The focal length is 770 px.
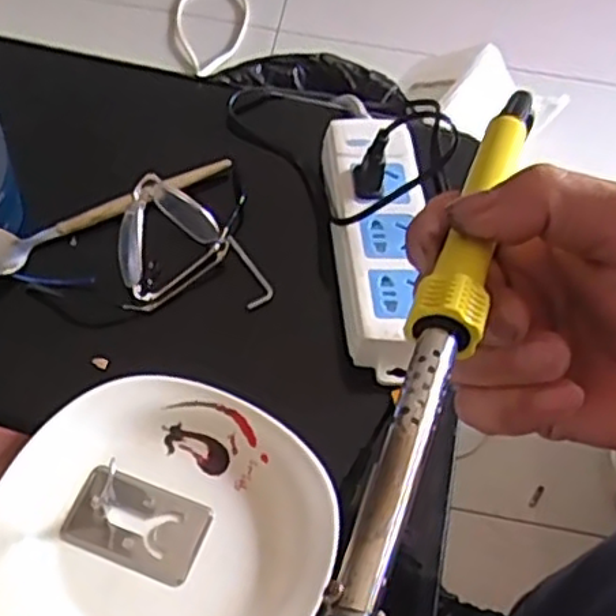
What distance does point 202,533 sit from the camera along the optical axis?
0.370m

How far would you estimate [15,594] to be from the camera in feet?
1.082

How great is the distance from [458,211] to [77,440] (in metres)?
0.233

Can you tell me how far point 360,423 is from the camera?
1.898 feet

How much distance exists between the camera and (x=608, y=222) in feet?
0.799

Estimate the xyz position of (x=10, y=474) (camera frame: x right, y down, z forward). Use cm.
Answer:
(-14.8, 8.4, 36.2)

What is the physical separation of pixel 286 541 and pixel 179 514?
56 mm

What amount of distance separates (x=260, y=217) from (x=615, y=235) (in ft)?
1.105

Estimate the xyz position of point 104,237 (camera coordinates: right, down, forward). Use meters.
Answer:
(-0.128, -0.042, 0.477)

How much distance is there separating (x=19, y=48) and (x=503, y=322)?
17.81 inches

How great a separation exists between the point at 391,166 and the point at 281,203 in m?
0.084

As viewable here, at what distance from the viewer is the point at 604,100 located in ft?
4.424

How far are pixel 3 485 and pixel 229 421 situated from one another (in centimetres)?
11.8

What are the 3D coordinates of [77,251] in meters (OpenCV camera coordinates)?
(-0.144, -0.033, 0.469)

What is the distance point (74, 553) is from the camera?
35.3 cm

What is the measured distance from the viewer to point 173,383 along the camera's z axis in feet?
1.312

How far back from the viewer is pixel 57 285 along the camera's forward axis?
447 millimetres

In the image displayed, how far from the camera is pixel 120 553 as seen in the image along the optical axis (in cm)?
35.8
